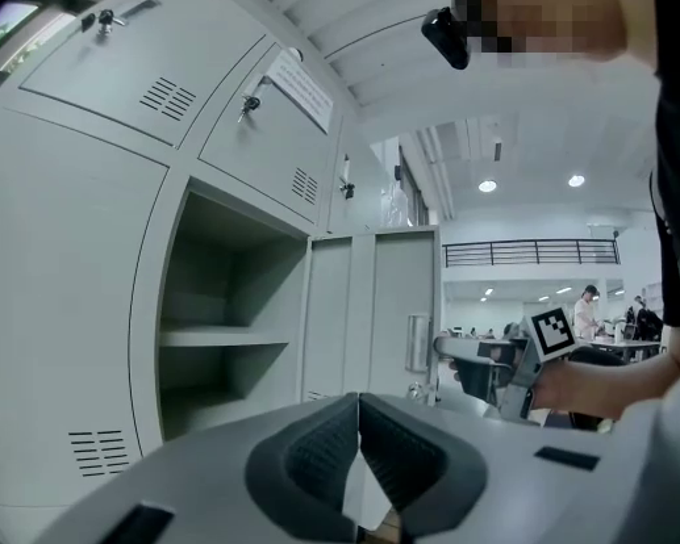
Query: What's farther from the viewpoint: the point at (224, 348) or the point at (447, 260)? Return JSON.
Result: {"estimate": "point at (447, 260)"}
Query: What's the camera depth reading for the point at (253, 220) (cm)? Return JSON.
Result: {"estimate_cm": 34.7}
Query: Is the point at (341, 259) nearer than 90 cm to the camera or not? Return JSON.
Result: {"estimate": true}
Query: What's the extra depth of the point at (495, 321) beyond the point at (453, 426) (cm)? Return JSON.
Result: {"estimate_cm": 469.8}
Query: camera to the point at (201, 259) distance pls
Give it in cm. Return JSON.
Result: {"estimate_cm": 56.5}
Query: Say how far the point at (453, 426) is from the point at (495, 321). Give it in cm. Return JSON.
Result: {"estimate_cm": 664.8}
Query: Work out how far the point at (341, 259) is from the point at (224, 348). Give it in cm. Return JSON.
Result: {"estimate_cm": 50.4}
